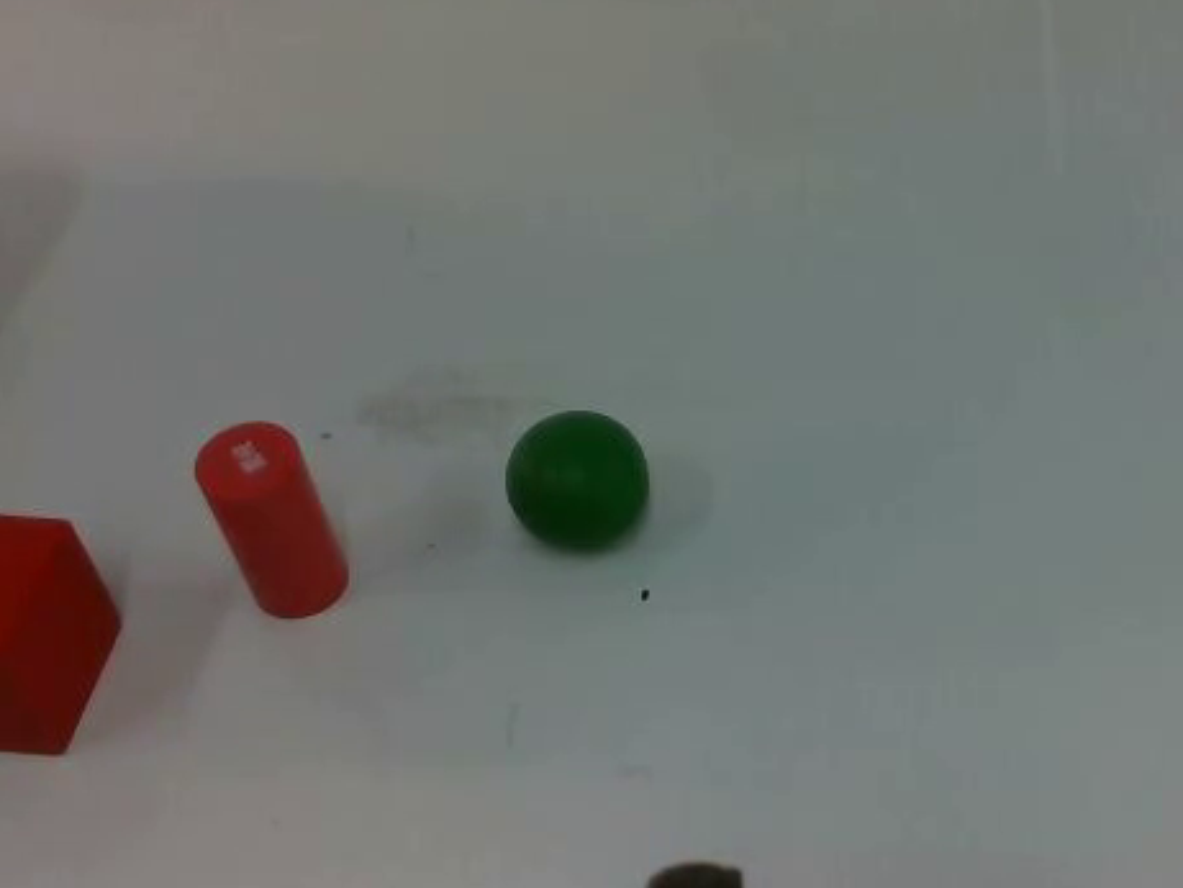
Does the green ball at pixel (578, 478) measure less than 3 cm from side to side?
no
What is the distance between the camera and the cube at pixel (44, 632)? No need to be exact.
roughly 43 cm
